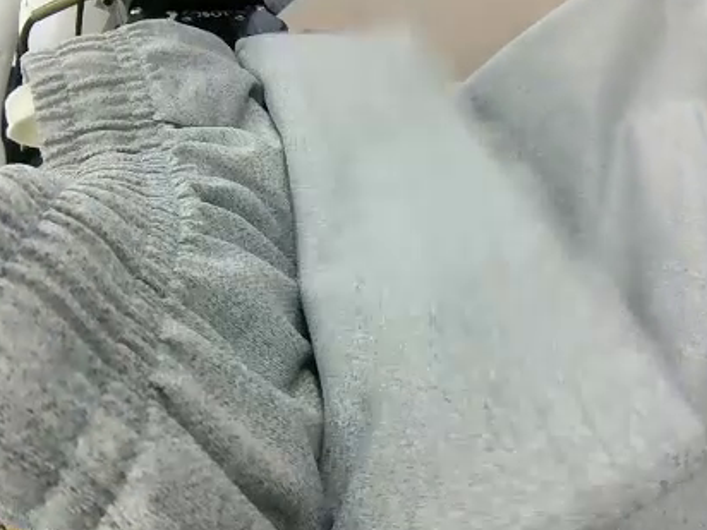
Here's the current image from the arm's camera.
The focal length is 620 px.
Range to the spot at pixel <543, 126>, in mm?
328
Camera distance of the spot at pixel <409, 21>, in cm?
49
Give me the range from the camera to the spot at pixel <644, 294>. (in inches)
9
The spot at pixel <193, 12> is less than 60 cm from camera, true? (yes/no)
Yes.
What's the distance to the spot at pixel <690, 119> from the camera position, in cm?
26
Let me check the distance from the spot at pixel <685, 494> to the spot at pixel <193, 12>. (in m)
0.29
